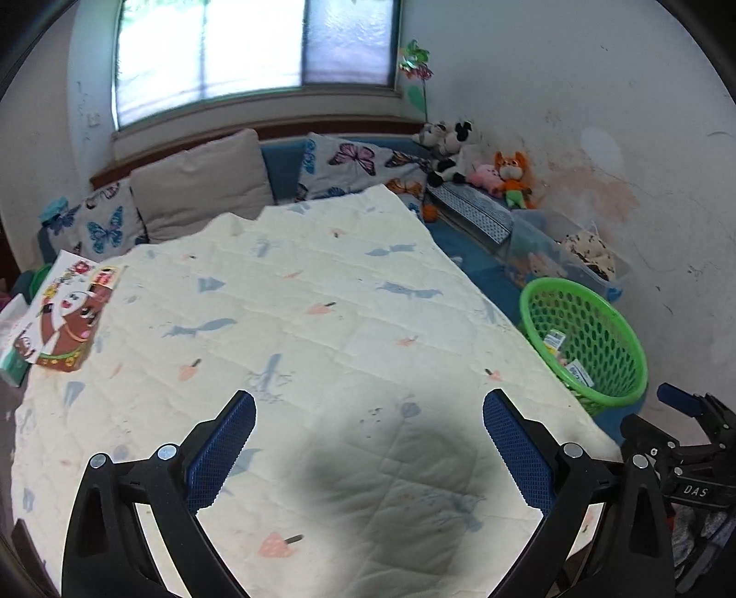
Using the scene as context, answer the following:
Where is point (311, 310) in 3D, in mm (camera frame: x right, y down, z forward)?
(-70, -3, 351)

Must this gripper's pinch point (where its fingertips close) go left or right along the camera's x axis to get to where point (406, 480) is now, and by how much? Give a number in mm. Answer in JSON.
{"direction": "right", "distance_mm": 34}

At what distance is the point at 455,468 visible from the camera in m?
0.214

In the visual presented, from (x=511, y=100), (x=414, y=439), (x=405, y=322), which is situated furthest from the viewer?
(x=511, y=100)

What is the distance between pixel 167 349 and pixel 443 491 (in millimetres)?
341

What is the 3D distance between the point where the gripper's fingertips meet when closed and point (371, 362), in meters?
0.168

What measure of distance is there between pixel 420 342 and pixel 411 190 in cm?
109.1

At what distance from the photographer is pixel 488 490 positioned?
196mm

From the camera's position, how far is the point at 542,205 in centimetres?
97.5

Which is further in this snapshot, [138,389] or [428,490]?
[138,389]

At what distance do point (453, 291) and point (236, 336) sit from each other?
297mm

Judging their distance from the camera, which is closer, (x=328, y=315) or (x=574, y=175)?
(x=328, y=315)

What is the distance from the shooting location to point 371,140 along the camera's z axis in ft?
3.925

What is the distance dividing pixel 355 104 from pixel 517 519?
2.166m

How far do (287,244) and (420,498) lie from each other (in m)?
0.423

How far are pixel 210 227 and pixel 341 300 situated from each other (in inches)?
13.72

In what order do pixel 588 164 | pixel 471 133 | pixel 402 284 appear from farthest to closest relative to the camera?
pixel 471 133
pixel 588 164
pixel 402 284

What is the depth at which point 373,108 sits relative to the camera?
1.645m

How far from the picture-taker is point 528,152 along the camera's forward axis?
941mm

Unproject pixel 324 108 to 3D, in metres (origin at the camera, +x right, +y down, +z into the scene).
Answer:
(-0.291, -1.381, 1.533)

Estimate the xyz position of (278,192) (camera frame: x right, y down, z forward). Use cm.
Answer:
(-39.7, -53.8, 113.8)

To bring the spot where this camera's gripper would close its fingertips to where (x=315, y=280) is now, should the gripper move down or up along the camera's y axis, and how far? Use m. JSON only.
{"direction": "up", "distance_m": 0.080}

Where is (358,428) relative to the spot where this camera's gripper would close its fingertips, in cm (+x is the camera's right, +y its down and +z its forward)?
(-0.8, 6.9, 11.1)

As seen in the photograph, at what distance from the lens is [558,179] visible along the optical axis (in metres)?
0.859

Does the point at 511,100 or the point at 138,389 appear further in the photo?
the point at 511,100

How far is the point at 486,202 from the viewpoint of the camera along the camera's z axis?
3.488 ft

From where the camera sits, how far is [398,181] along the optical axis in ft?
3.906
